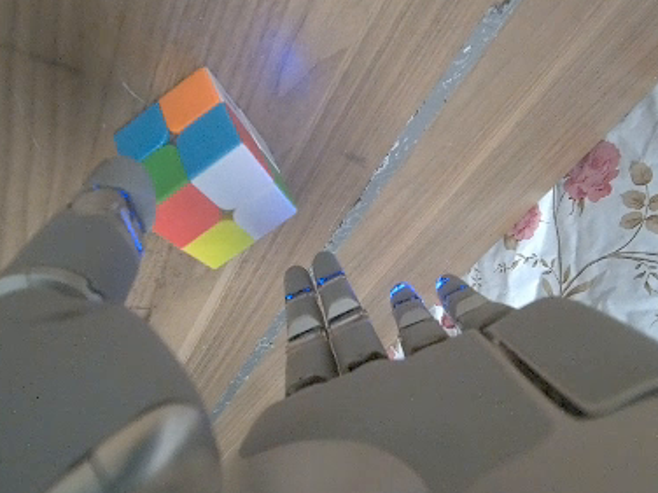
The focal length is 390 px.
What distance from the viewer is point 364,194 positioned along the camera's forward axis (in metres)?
0.285

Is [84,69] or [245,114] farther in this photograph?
[245,114]

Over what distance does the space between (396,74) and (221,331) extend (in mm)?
229

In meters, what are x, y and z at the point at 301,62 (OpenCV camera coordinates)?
(-0.012, -0.080, 0.191)

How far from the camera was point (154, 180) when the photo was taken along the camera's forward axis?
0.152 m

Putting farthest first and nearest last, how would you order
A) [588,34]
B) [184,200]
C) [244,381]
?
[244,381] → [588,34] → [184,200]

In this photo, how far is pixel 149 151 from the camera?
0.160 metres

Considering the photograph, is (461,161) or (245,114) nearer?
(245,114)

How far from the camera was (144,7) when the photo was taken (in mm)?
150

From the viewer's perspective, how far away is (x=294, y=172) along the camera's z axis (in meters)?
0.240

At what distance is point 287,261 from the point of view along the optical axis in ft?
0.991

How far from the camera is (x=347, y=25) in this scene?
0.617 ft

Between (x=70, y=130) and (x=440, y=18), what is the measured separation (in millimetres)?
179

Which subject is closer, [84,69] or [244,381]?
[84,69]

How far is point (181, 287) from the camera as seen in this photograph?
0.268m

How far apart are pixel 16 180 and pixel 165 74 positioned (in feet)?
0.244

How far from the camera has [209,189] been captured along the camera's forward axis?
0.154 m

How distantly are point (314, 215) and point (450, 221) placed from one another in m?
0.163

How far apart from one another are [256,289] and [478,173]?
0.683ft

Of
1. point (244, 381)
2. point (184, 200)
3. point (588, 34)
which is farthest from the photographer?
point (244, 381)

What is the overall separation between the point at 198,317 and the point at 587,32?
1.102ft

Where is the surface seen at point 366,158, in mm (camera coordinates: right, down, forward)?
(26, -52, 258)

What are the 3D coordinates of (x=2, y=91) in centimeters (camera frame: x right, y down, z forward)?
(-11.4, -5.0, 15.0)
